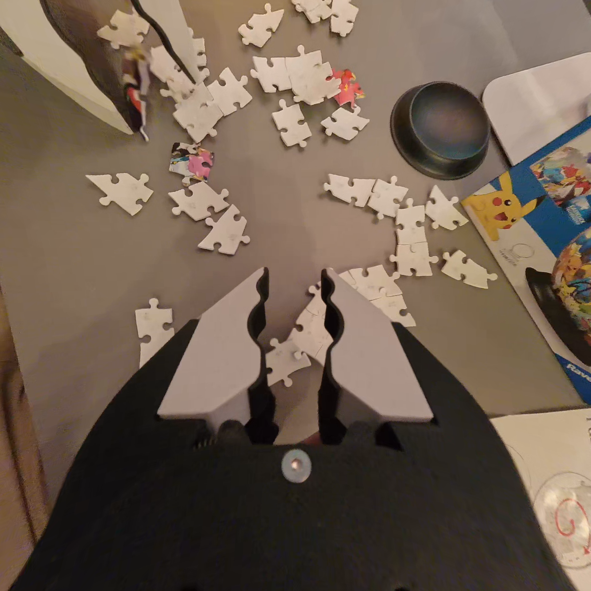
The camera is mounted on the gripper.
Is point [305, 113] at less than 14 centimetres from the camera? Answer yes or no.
no
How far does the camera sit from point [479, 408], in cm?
6.5
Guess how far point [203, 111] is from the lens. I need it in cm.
19.1
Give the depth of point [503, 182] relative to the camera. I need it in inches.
6.9
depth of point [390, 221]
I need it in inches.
8.0
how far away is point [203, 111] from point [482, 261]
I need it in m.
0.254
